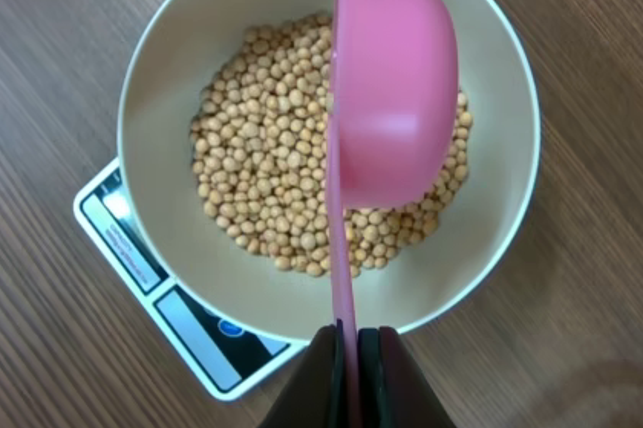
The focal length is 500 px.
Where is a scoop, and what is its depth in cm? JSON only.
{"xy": [392, 55], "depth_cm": 11.9}
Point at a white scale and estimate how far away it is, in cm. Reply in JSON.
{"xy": [230, 355], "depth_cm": 28.1}
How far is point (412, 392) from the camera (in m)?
0.067
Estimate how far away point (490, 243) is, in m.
0.197
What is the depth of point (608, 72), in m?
0.291
